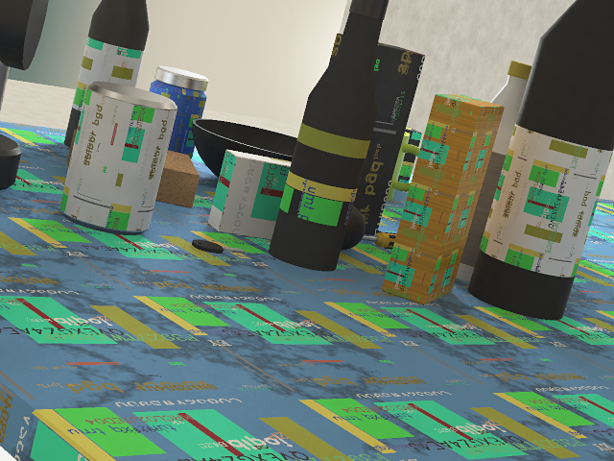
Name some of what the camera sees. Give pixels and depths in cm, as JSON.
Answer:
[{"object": "key", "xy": [214, 247], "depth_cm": 109.8}, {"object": "can", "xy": [117, 158], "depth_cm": 104.8}]

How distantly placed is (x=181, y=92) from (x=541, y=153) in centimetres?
46.4

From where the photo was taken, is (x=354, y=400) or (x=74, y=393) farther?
(x=354, y=400)

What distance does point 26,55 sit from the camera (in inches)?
43.16

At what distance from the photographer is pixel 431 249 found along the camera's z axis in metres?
1.09

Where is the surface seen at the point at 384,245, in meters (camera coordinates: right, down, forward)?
(0.074, 0.014, 1.293)

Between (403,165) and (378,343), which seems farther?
(403,165)

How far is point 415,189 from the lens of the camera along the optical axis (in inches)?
43.11

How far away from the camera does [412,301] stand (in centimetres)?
110.5

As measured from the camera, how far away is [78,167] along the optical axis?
3.480 ft

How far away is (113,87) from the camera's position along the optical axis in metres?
1.07

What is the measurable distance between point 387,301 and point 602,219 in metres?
0.94

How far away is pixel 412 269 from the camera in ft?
3.62

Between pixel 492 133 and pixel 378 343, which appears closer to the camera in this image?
pixel 378 343

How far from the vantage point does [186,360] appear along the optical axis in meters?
0.80

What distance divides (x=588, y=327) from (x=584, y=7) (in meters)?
0.28

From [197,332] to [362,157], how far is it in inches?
12.32

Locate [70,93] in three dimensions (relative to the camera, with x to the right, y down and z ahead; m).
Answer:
(-1.120, -0.648, 6.349)
